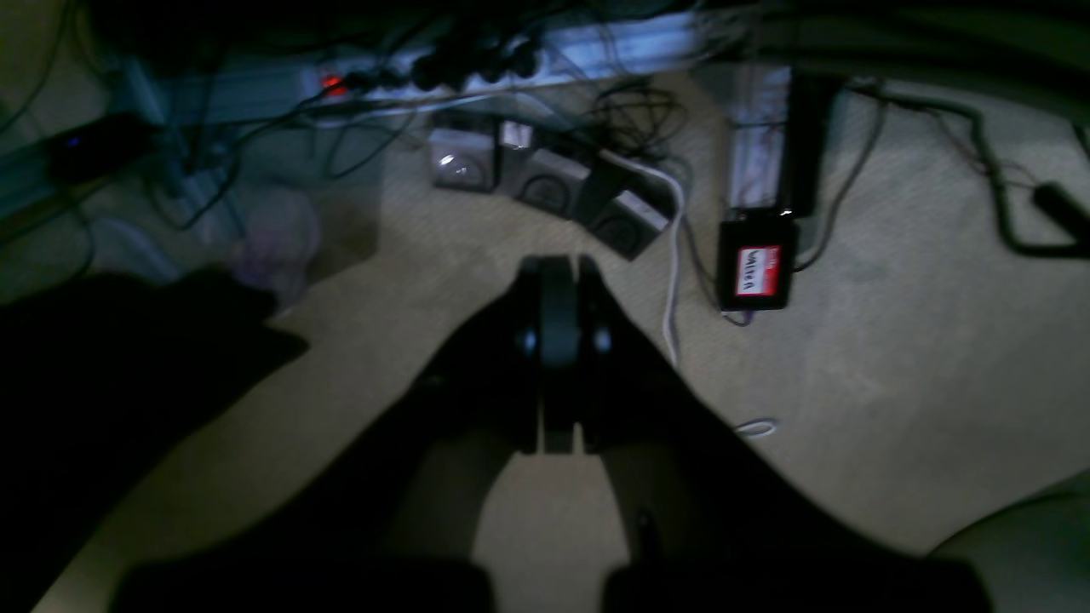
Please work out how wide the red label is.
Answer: 6.4 centimetres or so.
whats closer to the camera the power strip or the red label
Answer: The power strip.
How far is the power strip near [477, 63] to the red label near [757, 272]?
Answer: 49.8 centimetres or so.
